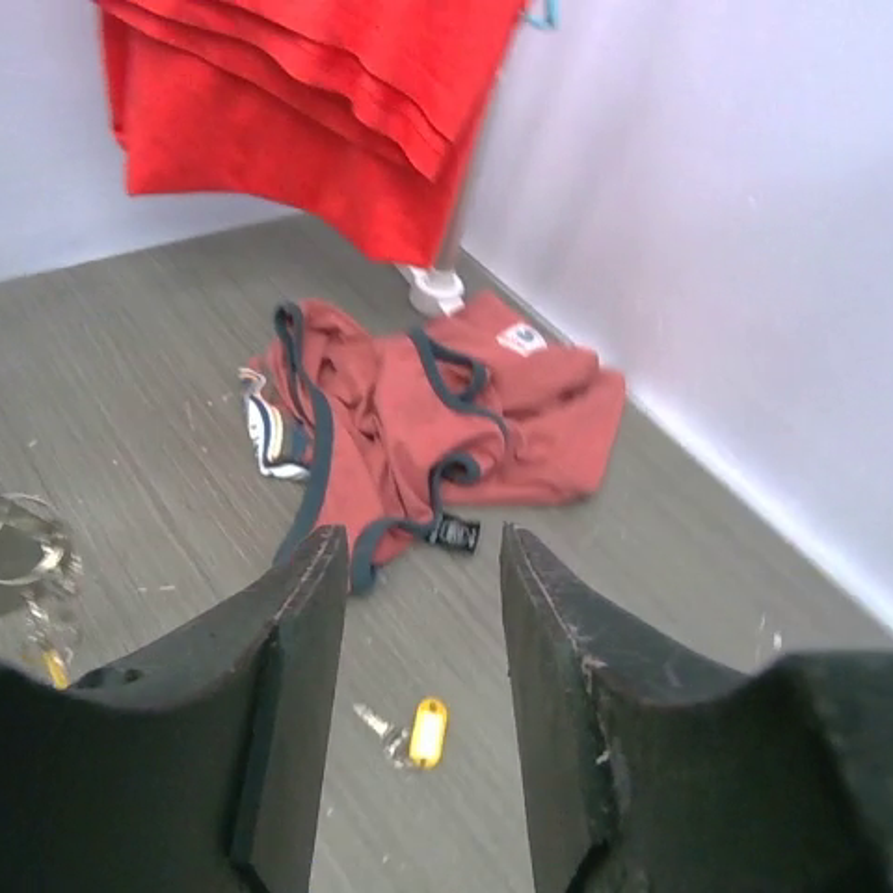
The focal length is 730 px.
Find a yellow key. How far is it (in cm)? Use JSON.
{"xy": [428, 733], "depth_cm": 49.9}
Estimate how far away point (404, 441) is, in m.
0.612
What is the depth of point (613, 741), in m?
0.061
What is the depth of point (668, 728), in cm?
4.7
